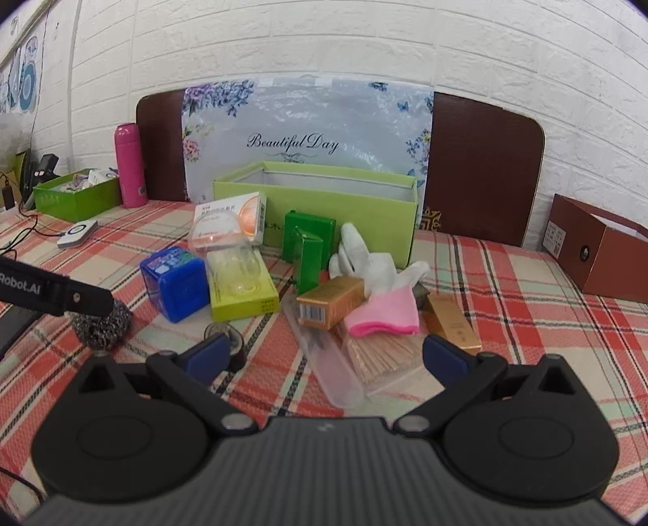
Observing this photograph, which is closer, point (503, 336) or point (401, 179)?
point (503, 336)

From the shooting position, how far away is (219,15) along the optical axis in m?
0.431

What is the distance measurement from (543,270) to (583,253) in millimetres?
76

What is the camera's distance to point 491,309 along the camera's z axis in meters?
0.307

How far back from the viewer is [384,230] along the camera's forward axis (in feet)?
1.166

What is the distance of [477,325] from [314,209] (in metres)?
0.234

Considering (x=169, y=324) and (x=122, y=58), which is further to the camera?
(x=122, y=58)

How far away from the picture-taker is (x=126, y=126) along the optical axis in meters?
0.498

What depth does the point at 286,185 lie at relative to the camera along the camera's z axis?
0.527 m

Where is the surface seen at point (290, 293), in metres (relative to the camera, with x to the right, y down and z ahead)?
(-0.036, 0.034, 0.318)

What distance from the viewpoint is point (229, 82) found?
480mm

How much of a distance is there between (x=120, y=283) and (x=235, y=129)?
0.350m

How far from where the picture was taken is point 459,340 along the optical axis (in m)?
0.234

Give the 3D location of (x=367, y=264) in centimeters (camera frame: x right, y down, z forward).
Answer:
(4.7, 0.3, 32.8)

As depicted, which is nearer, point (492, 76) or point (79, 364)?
point (79, 364)

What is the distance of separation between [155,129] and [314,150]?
1.250 ft

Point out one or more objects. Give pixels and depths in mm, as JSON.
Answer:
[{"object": "white brick wall", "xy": [365, 45], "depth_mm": 417}]

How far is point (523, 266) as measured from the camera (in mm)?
390
